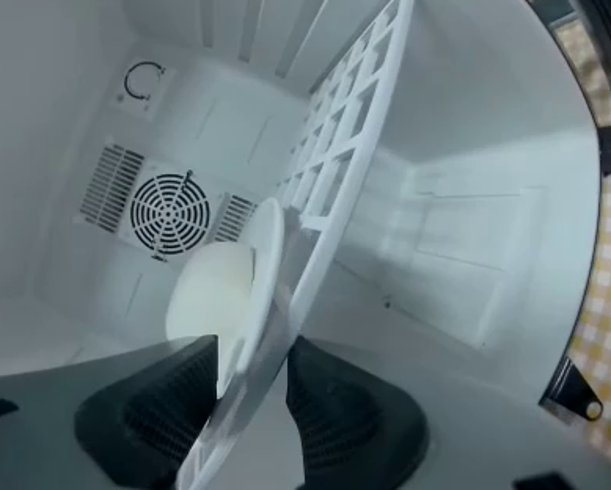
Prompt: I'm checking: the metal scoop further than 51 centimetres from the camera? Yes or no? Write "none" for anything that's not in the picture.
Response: none

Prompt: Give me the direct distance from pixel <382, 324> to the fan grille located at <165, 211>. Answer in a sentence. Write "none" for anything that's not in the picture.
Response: The segment joining pixel <382, 324> and the fan grille located at <165, 211> has a length of 26.3 centimetres.

